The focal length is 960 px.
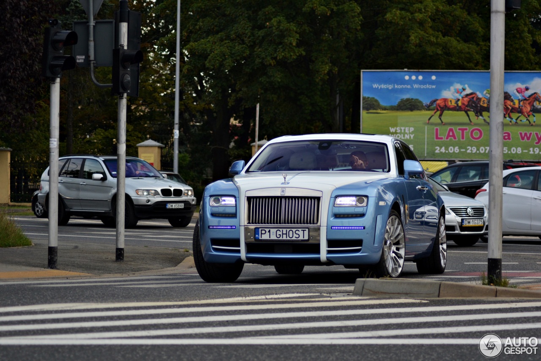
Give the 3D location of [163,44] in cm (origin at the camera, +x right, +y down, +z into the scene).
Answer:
(-500, -636, 4506)

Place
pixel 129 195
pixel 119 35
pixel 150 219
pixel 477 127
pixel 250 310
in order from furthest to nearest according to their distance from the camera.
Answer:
pixel 477 127, pixel 150 219, pixel 129 195, pixel 119 35, pixel 250 310

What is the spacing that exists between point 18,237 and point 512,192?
392 inches

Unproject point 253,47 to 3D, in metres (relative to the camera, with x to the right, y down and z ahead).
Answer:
(-0.70, -5.59, 40.50)

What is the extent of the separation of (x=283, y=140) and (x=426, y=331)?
5224 millimetres

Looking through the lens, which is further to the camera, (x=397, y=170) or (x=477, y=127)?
(x=477, y=127)

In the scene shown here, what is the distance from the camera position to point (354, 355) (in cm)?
571

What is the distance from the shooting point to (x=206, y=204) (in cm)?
1009

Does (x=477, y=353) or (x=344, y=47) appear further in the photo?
(x=344, y=47)

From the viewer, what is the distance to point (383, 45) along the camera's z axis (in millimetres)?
41750

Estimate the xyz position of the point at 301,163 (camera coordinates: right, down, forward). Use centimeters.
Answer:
(35, -19, 1090)

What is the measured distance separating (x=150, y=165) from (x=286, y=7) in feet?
56.6

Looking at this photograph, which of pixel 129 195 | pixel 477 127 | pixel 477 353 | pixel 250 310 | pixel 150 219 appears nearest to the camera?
pixel 477 353

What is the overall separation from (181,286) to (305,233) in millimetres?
1359

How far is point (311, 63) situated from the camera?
40.6 meters

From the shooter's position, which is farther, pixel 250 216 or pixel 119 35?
pixel 119 35

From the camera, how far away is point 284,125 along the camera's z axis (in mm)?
49344

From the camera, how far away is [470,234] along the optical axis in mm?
18516

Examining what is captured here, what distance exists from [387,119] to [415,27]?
403cm

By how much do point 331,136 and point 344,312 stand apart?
4.28 m

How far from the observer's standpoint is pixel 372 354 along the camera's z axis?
576 centimetres

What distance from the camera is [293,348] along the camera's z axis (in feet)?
19.3

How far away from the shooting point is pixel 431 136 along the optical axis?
39000mm
